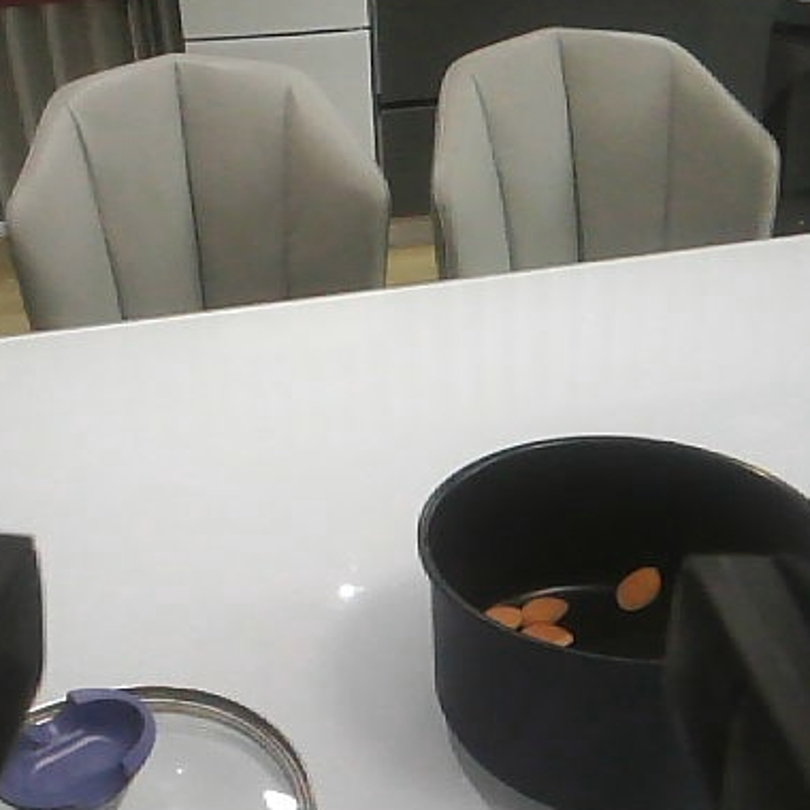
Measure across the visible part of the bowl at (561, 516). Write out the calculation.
Actual size ≈ 17.5 cm
Edges: (498, 776), (691, 445)
Size in the image = √((691 − 498)² + (776 − 445)²) = 383 px
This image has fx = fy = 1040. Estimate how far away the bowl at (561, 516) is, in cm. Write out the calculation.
Distance from the camera = focal length × actual size / size in the image = 1040 × 17.5 / 383 = 47.5 cm
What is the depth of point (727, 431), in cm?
69.5
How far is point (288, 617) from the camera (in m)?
0.54
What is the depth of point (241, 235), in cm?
143.3
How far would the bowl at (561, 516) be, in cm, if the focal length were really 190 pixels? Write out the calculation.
Distance from the camera = focal length × actual size / size in the image = 190 × 17.5 / 383 = 8.7 cm
